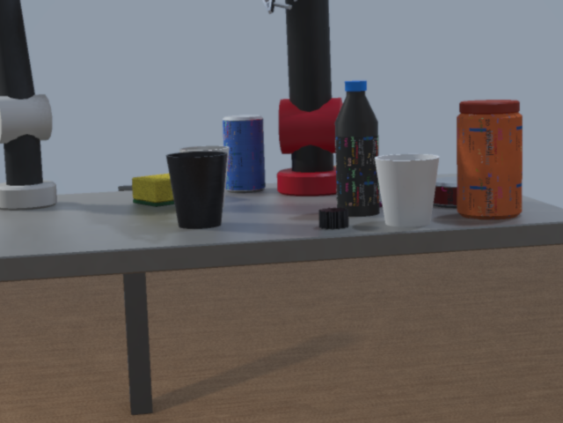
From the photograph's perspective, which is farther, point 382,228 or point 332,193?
point 332,193

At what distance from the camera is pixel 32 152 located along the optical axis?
1612 millimetres

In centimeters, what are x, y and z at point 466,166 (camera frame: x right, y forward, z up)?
(24.1, 137.8, 5.9)

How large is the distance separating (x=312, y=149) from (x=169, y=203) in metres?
0.240

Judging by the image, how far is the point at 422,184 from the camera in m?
1.331

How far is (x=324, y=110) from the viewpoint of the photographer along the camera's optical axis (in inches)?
64.75

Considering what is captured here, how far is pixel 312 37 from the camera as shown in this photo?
161.9 cm

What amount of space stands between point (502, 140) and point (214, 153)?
38.0cm

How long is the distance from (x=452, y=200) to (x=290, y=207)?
0.234 m

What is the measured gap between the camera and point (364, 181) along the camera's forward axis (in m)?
1.430

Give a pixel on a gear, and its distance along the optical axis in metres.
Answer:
(333, 218), 1.342 metres

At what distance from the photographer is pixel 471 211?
4.532ft

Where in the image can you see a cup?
(407, 188)

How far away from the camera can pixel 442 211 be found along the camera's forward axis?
145.6cm

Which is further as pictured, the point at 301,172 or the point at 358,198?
the point at 301,172

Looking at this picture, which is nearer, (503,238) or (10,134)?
(503,238)

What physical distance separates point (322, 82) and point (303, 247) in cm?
42.7

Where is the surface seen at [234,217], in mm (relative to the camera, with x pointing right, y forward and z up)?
(-65, 1469, -8)

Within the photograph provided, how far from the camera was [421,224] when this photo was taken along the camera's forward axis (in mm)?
1347

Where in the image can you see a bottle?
(357, 153)
